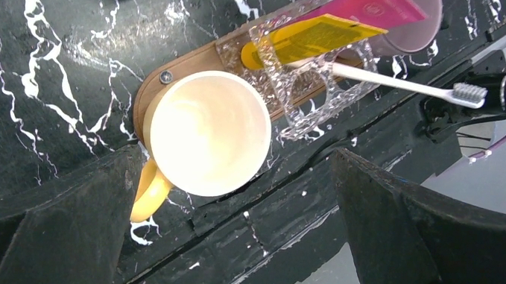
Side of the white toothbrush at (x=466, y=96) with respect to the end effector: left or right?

Right

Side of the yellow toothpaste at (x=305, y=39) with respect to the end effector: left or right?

Right

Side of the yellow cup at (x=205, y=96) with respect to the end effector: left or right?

Left

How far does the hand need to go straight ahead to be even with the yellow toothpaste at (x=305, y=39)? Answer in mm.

Approx. 92 millimeters

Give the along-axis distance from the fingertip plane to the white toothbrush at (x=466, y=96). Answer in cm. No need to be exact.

Approx. 8 centimeters

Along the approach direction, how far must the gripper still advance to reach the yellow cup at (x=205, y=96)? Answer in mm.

Approx. 68 millimeters

